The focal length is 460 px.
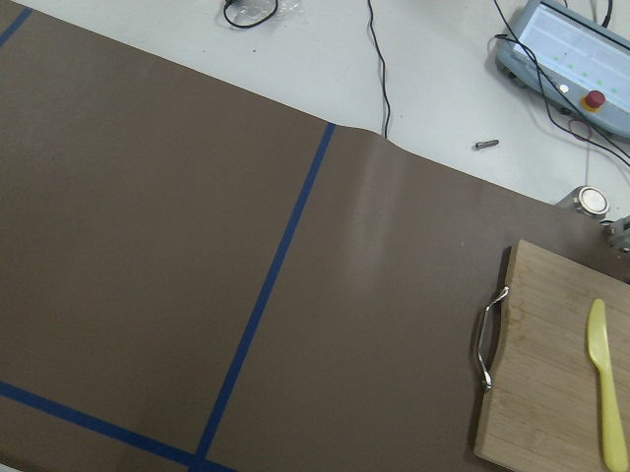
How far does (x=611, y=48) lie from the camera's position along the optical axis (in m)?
0.82

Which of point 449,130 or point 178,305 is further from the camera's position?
point 449,130

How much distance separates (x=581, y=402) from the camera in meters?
0.46

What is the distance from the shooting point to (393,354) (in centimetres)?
46.1

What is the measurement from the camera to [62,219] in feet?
1.52

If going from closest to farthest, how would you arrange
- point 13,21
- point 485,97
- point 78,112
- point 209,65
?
point 78,112, point 13,21, point 209,65, point 485,97

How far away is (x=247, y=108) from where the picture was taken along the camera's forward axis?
556mm

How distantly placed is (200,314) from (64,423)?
14.4 cm

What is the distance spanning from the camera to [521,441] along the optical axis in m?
0.43

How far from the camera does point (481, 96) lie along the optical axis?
77.3 cm

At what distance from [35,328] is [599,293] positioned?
582mm

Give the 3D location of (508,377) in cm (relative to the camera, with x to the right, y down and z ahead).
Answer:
(19.2, 13.8, 45.5)

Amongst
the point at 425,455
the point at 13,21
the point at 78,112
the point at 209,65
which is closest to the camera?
the point at 425,455

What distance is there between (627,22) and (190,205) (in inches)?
38.57

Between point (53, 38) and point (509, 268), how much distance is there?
1.977ft

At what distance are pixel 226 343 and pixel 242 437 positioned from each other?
8.5 centimetres

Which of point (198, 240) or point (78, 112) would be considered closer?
point (198, 240)

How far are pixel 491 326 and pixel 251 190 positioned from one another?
299 mm

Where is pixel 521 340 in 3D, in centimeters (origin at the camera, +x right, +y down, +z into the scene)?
(21.2, 10.6, 47.3)

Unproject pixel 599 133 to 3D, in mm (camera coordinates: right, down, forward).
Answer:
(484, -180, 776)

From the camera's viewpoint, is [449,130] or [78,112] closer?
[78,112]

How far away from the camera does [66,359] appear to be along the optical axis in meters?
0.41

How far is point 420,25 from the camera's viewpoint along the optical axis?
0.82 metres
